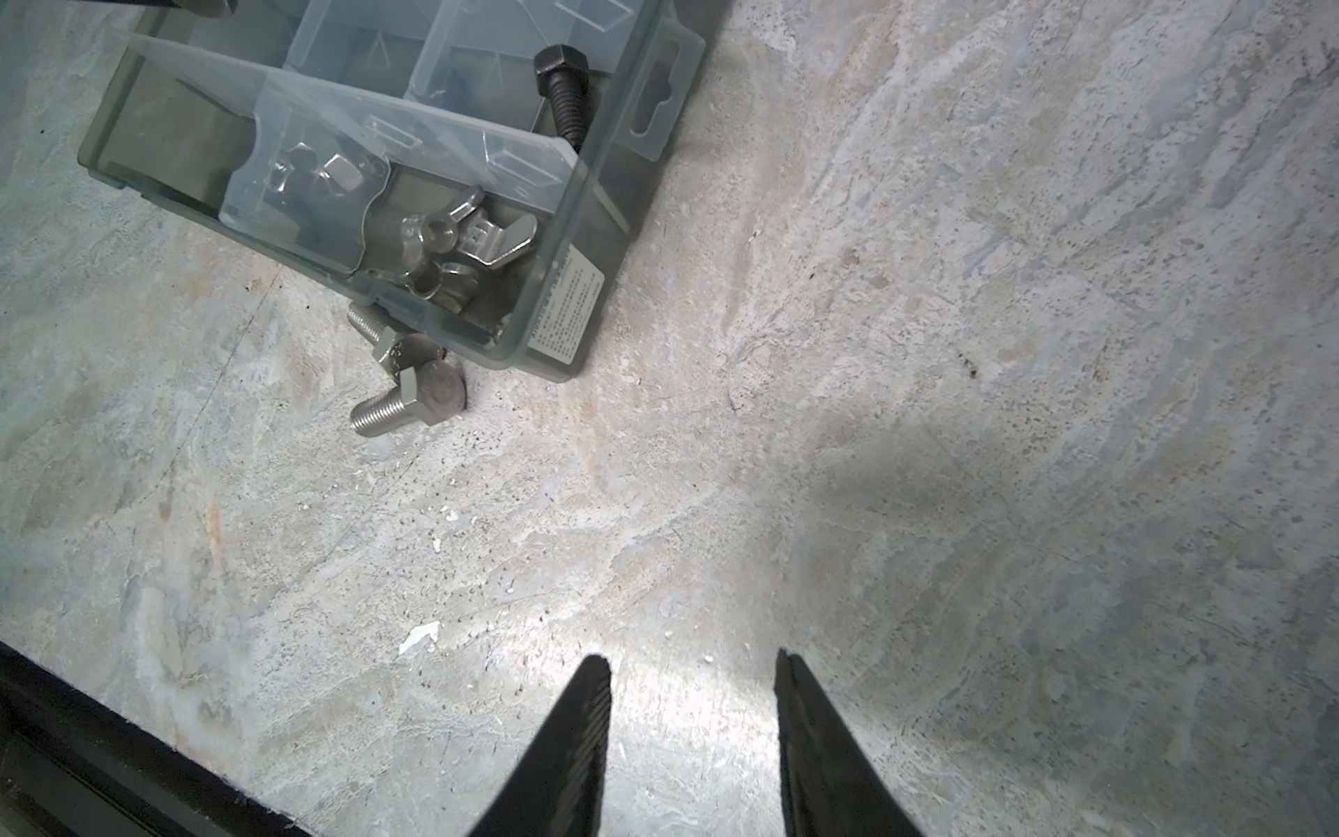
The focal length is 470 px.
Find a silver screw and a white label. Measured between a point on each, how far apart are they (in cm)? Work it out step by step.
Silver screw: at (429, 393), depth ≈ 19.0 cm
White label: at (569, 306), depth ≈ 16.6 cm
Offset in the image plane ≈ 6.8 cm
Depth offset = 19.0 - 16.6 = 2.4 cm
Total distance = √(offset in the image plane² + depth offset²) = √(6.8² + 2.4²) = 7.2 cm
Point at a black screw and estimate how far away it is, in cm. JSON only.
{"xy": [560, 62], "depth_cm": 19.1}
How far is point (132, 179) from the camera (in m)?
0.225
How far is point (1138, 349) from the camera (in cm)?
13.9
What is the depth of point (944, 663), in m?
0.141
